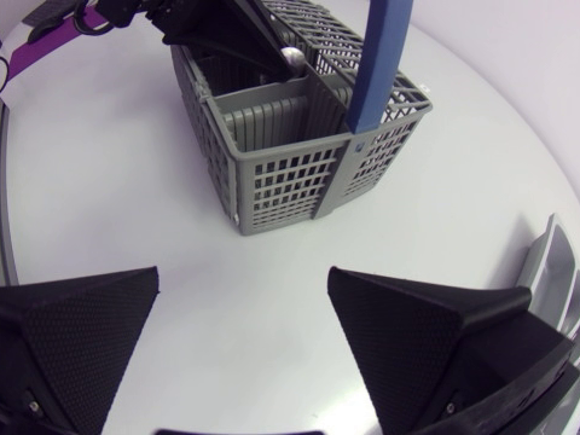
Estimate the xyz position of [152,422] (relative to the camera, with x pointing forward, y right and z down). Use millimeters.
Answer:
(156, -101, 170)

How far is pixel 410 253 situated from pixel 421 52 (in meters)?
0.443

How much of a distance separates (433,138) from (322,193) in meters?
0.229

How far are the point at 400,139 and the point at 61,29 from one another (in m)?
0.824

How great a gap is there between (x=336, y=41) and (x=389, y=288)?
201 millimetres

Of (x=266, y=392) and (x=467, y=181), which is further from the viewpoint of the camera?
(x=467, y=181)

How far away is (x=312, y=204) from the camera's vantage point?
0.725 feet

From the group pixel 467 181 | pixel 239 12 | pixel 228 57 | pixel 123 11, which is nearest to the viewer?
pixel 123 11

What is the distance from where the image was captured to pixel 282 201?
0.193 meters

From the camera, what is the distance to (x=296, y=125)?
20.8 centimetres

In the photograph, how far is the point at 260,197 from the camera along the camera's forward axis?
6.92 inches

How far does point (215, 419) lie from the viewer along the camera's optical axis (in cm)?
16.8

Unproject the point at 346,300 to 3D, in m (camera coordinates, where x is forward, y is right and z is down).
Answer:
(0.094, 0.021, 0.030)

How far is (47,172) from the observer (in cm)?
23.3

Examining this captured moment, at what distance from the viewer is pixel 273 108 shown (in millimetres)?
189

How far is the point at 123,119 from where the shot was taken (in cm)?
27.8

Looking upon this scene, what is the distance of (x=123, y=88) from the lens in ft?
0.994

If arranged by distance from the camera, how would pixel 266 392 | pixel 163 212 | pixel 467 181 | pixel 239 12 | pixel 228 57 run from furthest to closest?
pixel 467 181, pixel 163 212, pixel 266 392, pixel 228 57, pixel 239 12

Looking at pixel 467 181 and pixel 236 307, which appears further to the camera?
pixel 467 181

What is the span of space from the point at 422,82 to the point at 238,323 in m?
0.446

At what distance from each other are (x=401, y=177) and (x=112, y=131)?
343 millimetres

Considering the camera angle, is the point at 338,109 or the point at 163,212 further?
the point at 163,212

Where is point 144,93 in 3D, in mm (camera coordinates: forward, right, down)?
(301, -189, -166)
